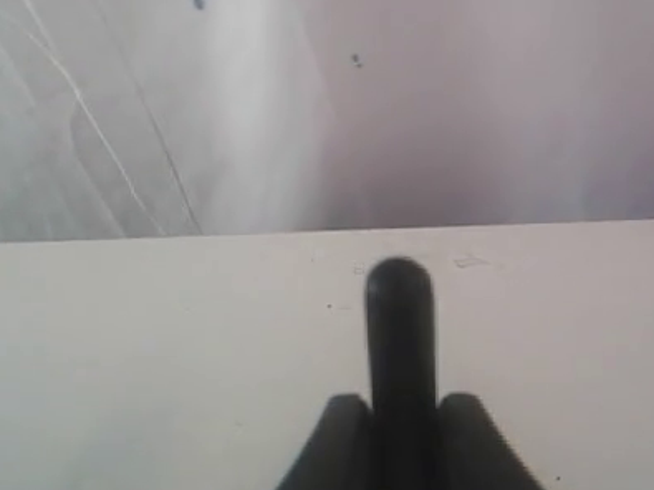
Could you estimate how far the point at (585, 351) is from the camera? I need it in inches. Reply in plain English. The depth is 18.3 inches.
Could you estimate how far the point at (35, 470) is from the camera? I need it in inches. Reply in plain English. The depth is 19.9 inches.
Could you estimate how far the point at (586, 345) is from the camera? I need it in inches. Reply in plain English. The depth is 18.5 inches.
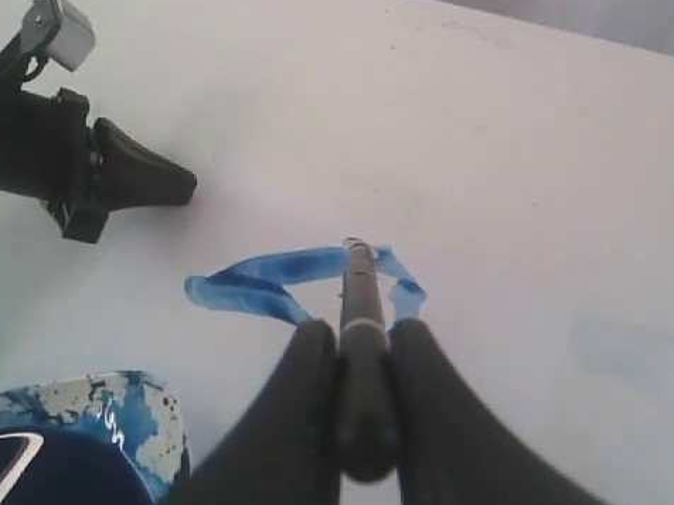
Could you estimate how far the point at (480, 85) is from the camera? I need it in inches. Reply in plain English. The depth is 22.3 inches.
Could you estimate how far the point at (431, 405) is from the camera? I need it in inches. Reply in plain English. The depth is 3.5 inches.
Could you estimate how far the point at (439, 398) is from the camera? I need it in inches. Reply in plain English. The depth is 3.6 inches.
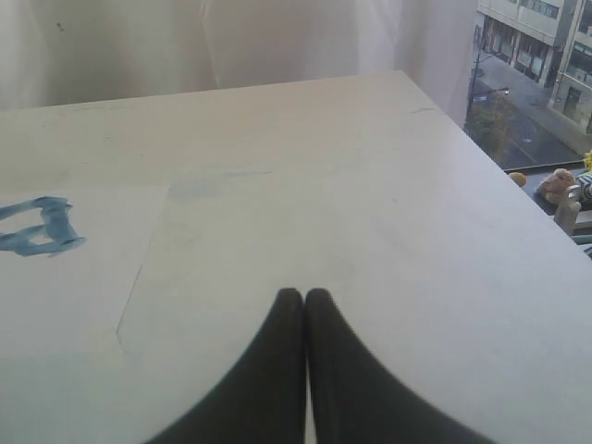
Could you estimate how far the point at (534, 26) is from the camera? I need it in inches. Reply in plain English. The depth is 99.9 inches.
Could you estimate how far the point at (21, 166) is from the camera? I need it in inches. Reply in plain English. The depth is 21.2 inches.
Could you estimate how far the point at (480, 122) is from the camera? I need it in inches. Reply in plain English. The depth is 95.4 inches.
